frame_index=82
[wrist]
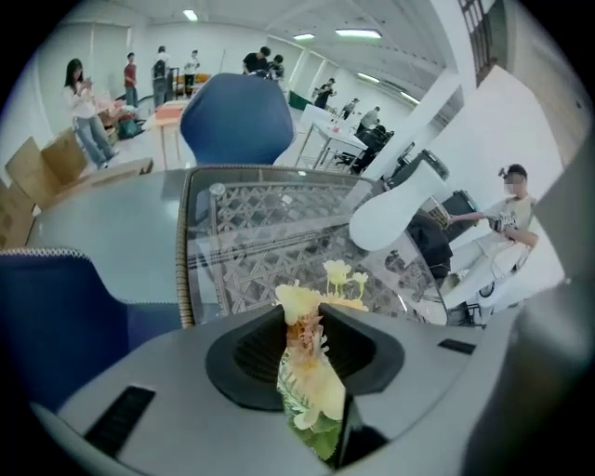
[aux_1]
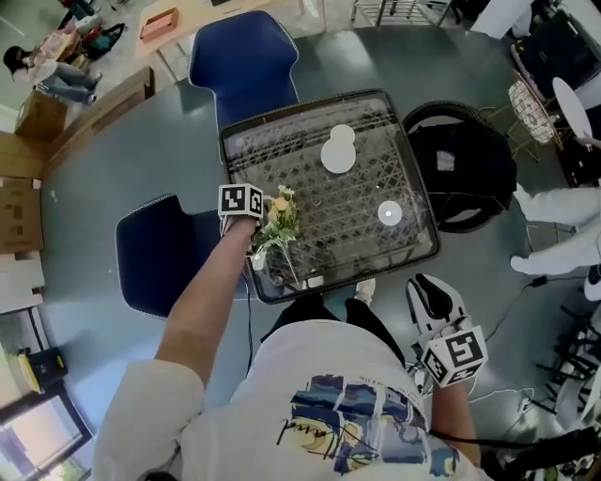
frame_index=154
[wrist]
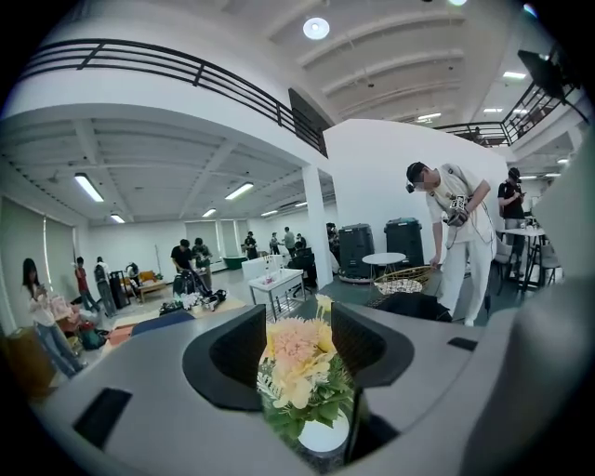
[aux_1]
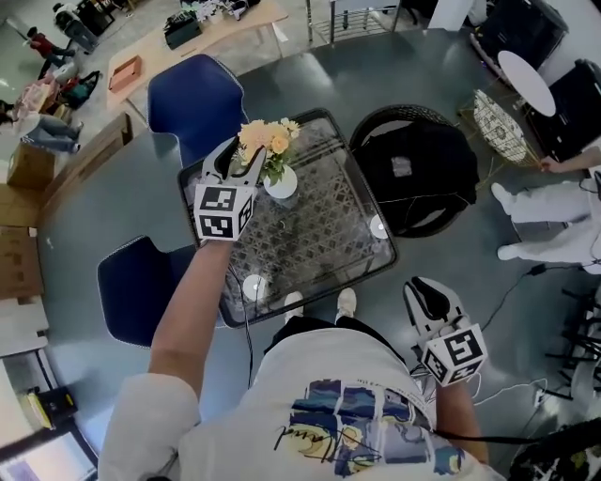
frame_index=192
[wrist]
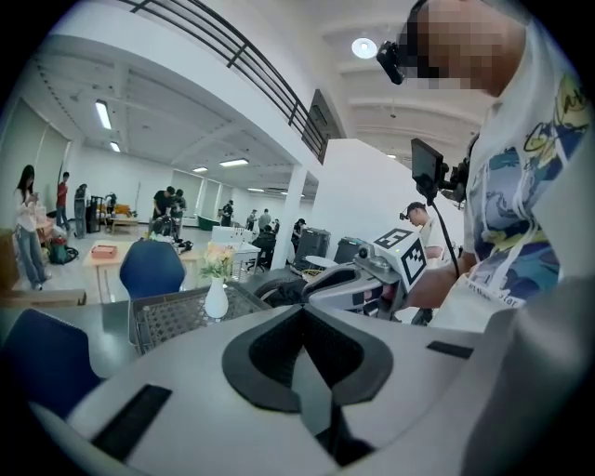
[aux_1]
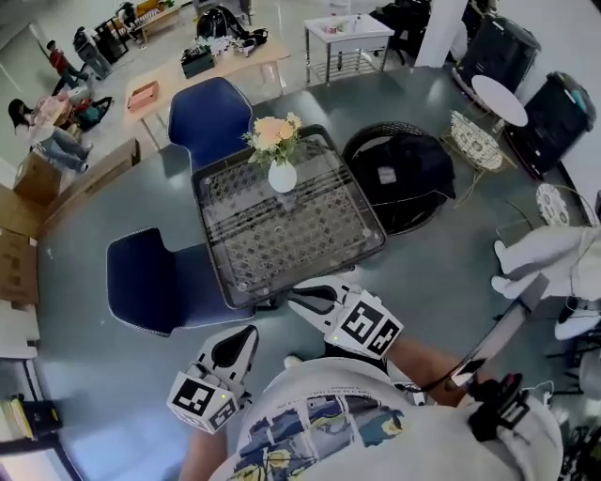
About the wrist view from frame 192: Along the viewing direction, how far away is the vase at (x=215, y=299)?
approx. 51.6cm

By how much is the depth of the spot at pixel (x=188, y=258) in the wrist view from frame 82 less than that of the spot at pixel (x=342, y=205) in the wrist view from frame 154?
298.9cm

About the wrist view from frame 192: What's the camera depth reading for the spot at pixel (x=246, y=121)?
approx. 153.6cm

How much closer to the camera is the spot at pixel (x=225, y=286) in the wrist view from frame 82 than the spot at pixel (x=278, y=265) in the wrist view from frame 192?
292.5cm

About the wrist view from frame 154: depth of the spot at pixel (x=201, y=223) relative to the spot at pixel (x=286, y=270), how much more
approx. 278.1cm

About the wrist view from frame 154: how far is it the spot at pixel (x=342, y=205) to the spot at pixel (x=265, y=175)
approx. 200.9cm

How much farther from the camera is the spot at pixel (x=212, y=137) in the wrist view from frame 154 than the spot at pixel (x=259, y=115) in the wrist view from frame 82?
114.4cm

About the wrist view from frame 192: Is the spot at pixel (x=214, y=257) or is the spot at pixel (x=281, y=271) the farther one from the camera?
the spot at pixel (x=281, y=271)

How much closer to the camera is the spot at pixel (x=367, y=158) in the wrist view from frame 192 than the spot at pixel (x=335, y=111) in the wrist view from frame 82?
124.3cm

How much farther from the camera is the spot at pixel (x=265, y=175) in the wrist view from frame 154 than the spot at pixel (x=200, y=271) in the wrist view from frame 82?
306.6cm

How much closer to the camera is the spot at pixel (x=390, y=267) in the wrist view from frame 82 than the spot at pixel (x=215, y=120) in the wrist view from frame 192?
151.5cm

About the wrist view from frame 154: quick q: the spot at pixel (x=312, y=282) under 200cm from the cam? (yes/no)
no

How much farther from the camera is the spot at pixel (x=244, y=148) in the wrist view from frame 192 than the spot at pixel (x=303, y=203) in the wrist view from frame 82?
261.4cm

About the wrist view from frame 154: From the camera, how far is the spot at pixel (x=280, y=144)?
approx. 187.6cm

